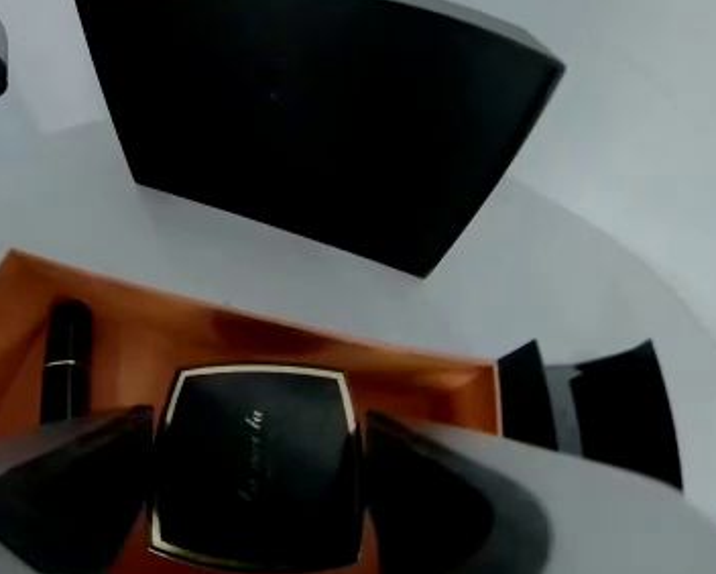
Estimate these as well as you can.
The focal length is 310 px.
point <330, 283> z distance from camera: 20 centimeters
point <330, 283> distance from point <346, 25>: 14 centimeters
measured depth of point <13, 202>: 15 centimeters
